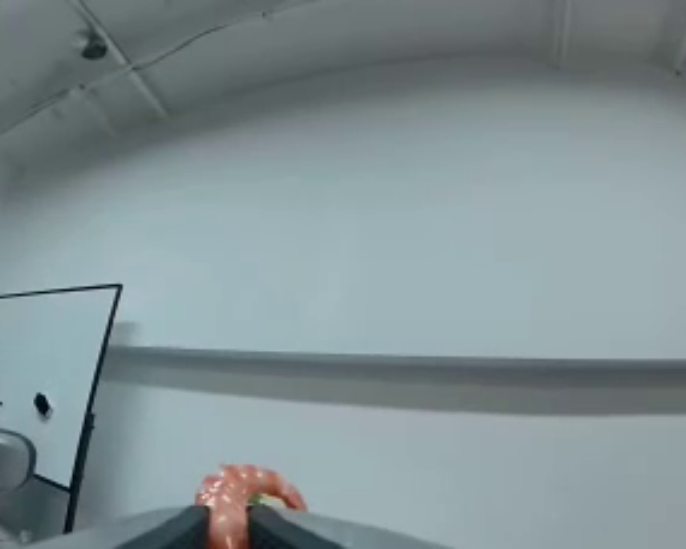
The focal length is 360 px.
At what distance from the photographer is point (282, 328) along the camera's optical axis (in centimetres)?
130.6

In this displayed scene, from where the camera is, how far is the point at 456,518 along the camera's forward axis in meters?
1.038

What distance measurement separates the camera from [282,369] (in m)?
1.381

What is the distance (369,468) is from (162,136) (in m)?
2.230

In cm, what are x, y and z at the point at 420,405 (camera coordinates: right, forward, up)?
(27.8, 123.2, -43.8)

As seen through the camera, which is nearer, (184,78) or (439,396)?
(439,396)

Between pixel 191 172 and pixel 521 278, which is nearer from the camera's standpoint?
pixel 521 278

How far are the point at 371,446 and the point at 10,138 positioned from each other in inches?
142.38

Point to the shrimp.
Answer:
[232, 542]

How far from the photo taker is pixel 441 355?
1.166 meters

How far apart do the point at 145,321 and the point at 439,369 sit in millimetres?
1232

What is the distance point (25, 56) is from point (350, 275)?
2836 mm

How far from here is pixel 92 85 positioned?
6.088 feet

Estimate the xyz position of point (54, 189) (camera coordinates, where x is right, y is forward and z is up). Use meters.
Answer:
(-2.185, 2.249, 0.771)

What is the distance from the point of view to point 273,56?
191.8cm

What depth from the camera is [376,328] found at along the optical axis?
49.11 inches

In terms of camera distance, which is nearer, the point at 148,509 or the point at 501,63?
the point at 148,509

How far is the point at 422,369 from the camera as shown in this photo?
1290 mm
